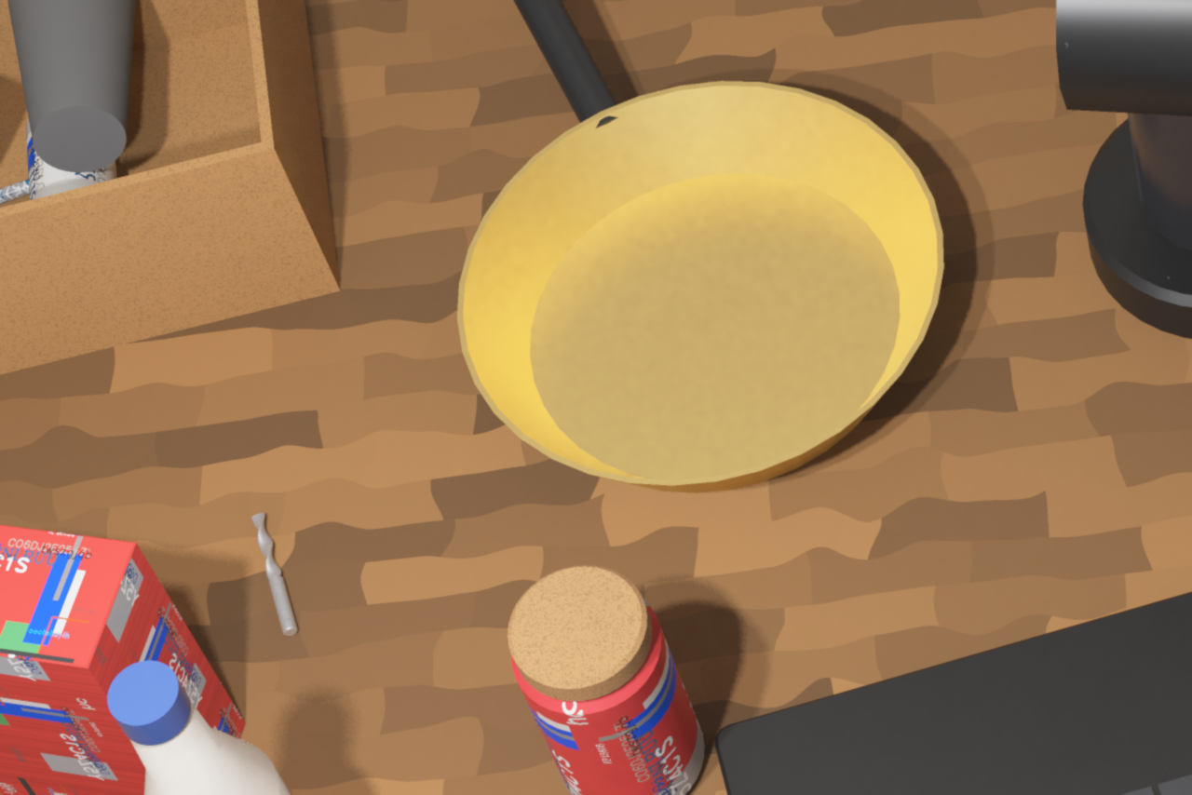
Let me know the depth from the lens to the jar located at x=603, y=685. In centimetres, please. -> 155 centimeters
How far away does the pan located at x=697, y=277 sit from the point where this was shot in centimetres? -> 181 centimeters
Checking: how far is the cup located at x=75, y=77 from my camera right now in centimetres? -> 184 centimeters
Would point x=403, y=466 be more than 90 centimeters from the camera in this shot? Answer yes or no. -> yes
